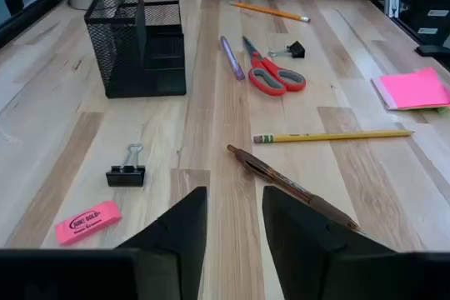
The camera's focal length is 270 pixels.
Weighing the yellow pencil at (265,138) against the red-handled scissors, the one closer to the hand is the yellow pencil.
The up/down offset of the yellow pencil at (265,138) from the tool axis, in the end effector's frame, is 3.2 cm down.
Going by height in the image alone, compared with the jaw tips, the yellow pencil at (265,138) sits higher.
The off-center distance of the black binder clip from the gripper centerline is 9.1 cm left.
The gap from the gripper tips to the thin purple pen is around 33.1 cm.
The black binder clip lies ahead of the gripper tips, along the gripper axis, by 12.9 cm.
